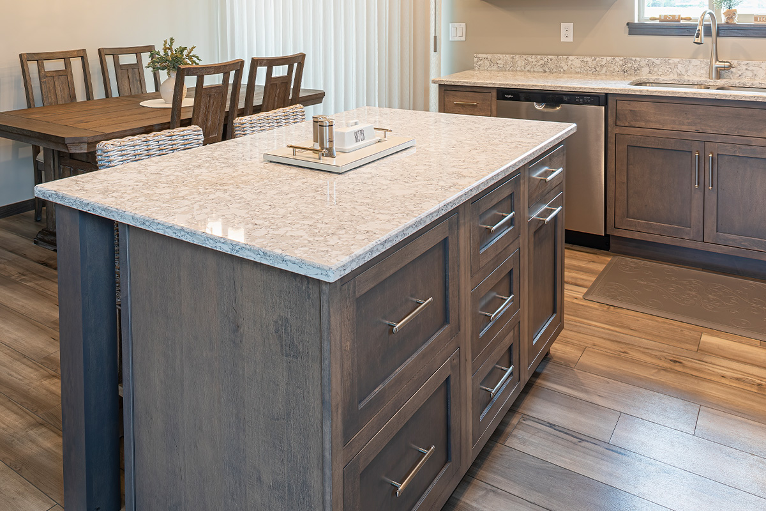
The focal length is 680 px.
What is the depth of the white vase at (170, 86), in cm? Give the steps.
Endpoints: (170, 73), (185, 97)
Physical span ≈ 16.8 cm
Apparent span = √((185 − 170)² + (97 − 73)²) = 28 px
Depth = focal length × physical span / apparent span = 680 × 16.8 / 28 = 408.0 cm
